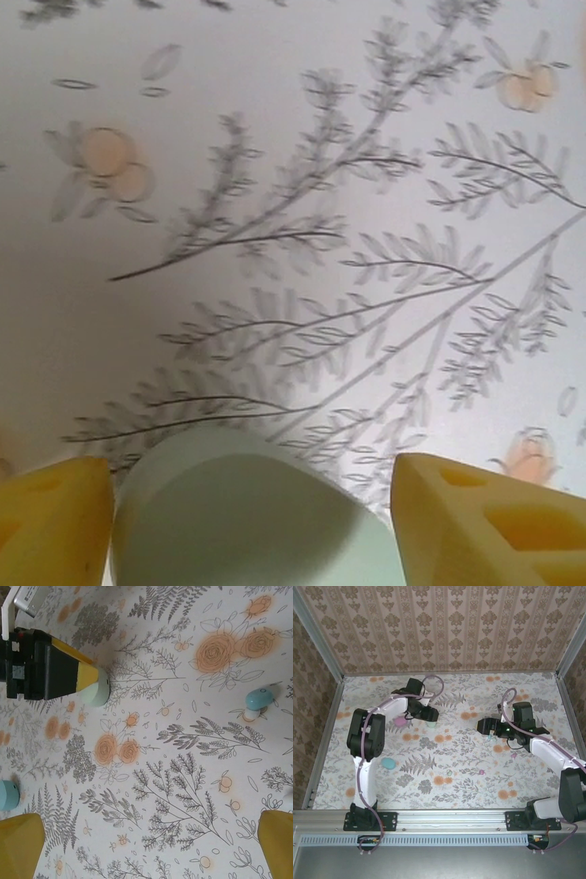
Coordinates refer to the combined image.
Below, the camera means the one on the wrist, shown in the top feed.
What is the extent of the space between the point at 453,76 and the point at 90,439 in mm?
120

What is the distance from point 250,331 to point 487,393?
0.068m

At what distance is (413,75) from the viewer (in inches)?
5.09

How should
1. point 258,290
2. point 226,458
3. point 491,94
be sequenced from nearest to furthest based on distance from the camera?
point 226,458 < point 258,290 < point 491,94

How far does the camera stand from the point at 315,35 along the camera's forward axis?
0.119 meters

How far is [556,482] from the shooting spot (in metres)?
0.155

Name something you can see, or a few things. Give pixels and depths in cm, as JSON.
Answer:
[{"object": "pale mint charging case", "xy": [252, 529], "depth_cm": 8.6}]

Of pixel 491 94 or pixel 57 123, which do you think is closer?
pixel 57 123

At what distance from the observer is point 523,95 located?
143 millimetres

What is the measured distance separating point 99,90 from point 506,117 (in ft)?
0.333

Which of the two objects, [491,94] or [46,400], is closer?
[46,400]

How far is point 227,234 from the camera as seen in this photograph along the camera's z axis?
0.371 ft

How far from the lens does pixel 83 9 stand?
99mm

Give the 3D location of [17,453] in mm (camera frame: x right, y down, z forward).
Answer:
(-54, 31, 99)

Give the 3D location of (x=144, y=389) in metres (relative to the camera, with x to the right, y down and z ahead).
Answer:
(-0.031, 0.020, 0.108)

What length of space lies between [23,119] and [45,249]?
0.083ft

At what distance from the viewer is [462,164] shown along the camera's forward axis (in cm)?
13.6

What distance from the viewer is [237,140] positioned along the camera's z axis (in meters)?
0.113
